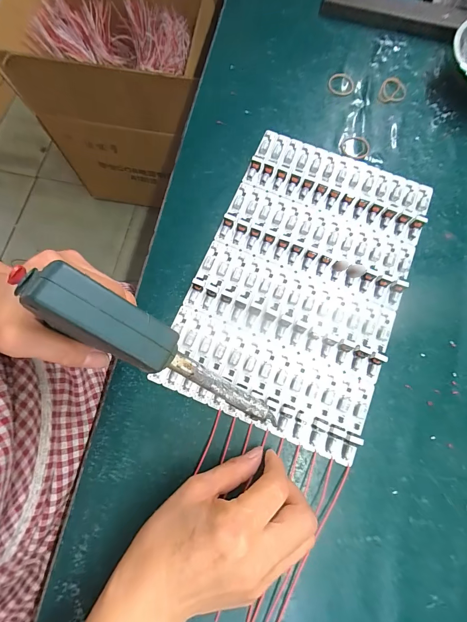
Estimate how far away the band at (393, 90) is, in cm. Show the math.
Edges: (379, 90), (406, 90)
True span ≈ 3.3 cm
Span in pixels = 406 - 379 = 27 px
Focal length ≈ 310 px
Distance from the camera = focal length · true span / span in pixels = 310 · 3.3 / 27 = 37.9 cm
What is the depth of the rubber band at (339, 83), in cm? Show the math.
Edges: (327, 84), (354, 84)
True span ≈ 3.2 cm
Span in pixels = 354 - 327 = 27 px
Distance from the camera = focal length · true span / span in pixels = 310 · 3.2 / 27 = 36.7 cm
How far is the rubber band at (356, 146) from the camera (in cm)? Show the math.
Edges: (339, 147), (369, 147)
True span ≈ 3.4 cm
Span in pixels = 369 - 339 = 30 px
Distance from the camera = focal length · true span / span in pixels = 310 · 3.4 / 30 = 35.1 cm
